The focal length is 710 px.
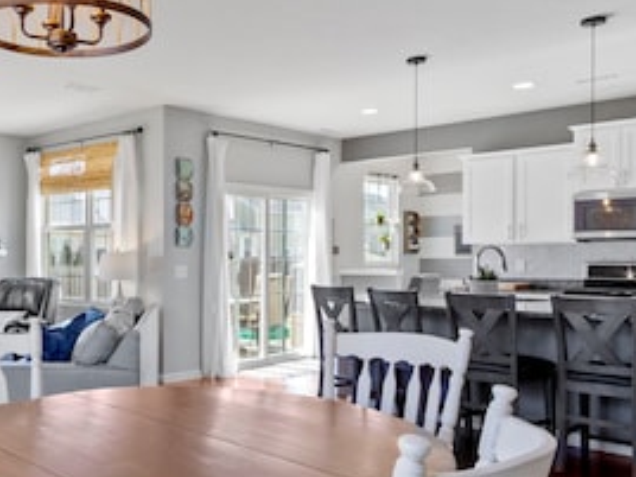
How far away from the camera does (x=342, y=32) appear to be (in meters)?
4.58

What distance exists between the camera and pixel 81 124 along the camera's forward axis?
23.6 ft

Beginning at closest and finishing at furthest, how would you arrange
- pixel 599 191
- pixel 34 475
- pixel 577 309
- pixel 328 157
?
pixel 34 475
pixel 577 309
pixel 599 191
pixel 328 157

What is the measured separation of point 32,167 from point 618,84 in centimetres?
564

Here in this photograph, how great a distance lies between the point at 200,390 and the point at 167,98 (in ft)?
14.2

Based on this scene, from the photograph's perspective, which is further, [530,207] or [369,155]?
[369,155]

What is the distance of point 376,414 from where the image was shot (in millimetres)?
2175

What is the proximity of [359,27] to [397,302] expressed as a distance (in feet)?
5.64

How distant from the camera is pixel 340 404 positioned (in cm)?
229

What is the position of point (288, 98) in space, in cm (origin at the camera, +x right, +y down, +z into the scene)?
(-31, -124, 646)

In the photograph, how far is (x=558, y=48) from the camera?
528 cm

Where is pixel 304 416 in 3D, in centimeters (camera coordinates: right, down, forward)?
(-5, 51, 209)

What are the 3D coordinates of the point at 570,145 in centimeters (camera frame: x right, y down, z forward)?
(213, -81, 705)

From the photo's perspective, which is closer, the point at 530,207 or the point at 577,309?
the point at 577,309

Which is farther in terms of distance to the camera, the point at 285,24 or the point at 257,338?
the point at 257,338

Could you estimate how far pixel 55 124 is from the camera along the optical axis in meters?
7.13

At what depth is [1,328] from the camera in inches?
237

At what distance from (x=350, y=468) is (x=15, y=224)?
702 centimetres

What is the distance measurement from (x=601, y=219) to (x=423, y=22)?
3.08 meters

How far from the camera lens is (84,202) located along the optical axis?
23.9ft

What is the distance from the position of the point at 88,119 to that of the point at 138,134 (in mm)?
724

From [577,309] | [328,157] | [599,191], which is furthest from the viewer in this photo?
[328,157]

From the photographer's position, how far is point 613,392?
4.20 metres
